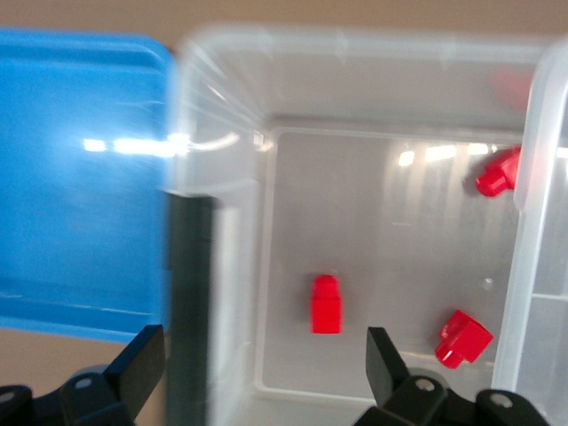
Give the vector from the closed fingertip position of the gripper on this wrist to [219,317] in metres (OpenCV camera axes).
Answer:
(-0.038, 0.010, 0.084)

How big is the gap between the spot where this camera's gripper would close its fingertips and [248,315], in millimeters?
247

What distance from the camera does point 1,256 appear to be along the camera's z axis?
1.377 feet

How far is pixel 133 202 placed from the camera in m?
0.396

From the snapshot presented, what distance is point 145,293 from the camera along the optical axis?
0.408 metres

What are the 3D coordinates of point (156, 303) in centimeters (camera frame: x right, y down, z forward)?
(-15.1, 10.1, 39.7)

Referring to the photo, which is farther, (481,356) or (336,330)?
(481,356)

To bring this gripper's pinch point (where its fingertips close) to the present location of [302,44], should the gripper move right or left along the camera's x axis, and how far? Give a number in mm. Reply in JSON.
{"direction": "right", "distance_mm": 19}

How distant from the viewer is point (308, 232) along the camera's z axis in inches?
15.16

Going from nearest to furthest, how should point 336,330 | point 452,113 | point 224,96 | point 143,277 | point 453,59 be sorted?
point 453,59, point 224,96, point 452,113, point 336,330, point 143,277

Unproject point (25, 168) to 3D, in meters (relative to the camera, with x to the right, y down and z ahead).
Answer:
(-0.308, -0.057, 0.402)

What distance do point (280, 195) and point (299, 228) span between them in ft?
0.138

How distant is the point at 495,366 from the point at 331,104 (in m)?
0.235

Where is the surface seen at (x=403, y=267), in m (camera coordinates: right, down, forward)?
(0.130, 0.056, 0.382)

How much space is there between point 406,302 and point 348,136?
196mm

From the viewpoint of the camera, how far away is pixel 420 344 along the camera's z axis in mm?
393

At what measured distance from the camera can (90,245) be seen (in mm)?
408

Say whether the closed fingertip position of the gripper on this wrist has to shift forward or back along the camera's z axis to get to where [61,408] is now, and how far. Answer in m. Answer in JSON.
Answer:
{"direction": "back", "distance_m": 0.069}

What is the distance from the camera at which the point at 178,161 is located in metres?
0.212

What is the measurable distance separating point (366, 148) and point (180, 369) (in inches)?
10.68

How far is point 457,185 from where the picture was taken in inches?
14.34

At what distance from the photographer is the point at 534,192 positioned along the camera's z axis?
20.5cm

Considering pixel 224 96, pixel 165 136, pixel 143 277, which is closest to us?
pixel 224 96

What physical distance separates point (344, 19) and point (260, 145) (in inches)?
6.11

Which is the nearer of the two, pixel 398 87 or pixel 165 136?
pixel 398 87

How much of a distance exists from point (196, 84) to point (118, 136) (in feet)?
0.745

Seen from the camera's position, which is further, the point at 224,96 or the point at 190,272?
the point at 224,96
